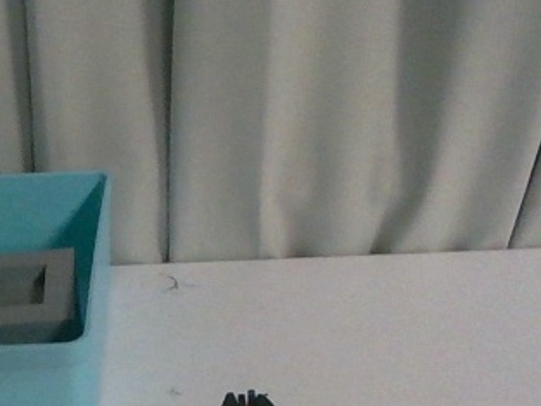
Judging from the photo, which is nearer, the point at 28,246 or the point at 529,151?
the point at 28,246

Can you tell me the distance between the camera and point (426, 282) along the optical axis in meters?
0.63

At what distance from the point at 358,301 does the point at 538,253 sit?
20.2 cm

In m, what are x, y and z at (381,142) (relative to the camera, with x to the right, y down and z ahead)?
(0.094, -0.052, 0.627)

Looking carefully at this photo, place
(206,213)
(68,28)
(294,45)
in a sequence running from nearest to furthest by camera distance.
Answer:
1. (68,28)
2. (294,45)
3. (206,213)

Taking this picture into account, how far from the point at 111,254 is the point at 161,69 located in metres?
0.18

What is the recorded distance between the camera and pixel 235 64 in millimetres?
542

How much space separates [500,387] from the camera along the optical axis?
20.22 inches

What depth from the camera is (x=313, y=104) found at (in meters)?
0.59

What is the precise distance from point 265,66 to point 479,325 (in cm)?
26.9

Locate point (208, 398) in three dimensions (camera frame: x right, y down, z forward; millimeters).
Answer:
(-44, 138, 479)

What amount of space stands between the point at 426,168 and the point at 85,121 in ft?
0.98

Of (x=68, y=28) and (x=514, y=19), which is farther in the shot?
(x=514, y=19)

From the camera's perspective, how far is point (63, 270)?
0.46 metres

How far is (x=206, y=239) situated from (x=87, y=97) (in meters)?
0.17

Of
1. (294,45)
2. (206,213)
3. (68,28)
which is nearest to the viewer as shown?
(68,28)

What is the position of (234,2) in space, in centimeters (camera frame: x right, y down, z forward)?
(-2.8, -14.7, 51.8)

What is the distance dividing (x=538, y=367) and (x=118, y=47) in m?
0.40

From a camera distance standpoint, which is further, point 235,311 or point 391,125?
point 391,125

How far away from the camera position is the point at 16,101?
0.54 meters

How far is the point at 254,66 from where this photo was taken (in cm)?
54.5

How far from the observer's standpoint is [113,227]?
60.9 centimetres

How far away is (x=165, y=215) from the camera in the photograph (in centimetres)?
62.2
